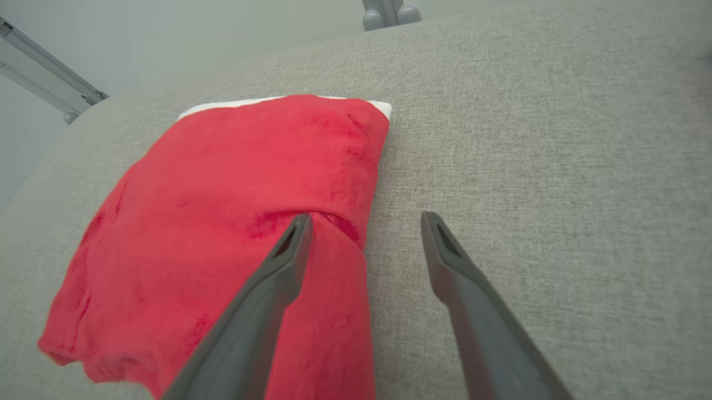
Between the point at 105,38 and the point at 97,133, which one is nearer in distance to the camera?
the point at 97,133

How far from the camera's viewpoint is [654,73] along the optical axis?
6.12 inches

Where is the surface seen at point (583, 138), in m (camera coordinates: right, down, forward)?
(0.124, -0.034, 0.148)

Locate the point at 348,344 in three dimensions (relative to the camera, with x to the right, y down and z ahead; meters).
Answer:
(-0.003, 0.058, 0.109)

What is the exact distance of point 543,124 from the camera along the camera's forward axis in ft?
0.521

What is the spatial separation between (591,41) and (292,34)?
567mm

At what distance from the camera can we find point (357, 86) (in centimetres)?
22.6

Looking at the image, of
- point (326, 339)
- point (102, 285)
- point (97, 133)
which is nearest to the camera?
point (326, 339)

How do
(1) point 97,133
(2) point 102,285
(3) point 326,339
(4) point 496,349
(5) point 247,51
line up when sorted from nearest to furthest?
(4) point 496,349, (3) point 326,339, (2) point 102,285, (1) point 97,133, (5) point 247,51

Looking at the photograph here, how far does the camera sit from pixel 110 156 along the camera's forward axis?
29.8 centimetres

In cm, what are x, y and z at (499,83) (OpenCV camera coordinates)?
(9.7, -7.9, 18.5)

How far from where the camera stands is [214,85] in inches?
12.24

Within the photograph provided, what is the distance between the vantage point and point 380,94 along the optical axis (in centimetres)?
21.2

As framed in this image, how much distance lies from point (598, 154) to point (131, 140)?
0.415 meters

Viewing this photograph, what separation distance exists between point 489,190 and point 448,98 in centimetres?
7.9

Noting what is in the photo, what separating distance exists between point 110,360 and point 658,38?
0.367 m

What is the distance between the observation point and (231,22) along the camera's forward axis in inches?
23.37

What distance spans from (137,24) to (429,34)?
77.6 cm

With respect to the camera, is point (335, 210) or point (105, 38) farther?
point (105, 38)

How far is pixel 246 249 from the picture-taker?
0.119 meters

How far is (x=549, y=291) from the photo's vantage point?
118 millimetres

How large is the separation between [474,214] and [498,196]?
0.054 feet

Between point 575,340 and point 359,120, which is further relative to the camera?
point 359,120
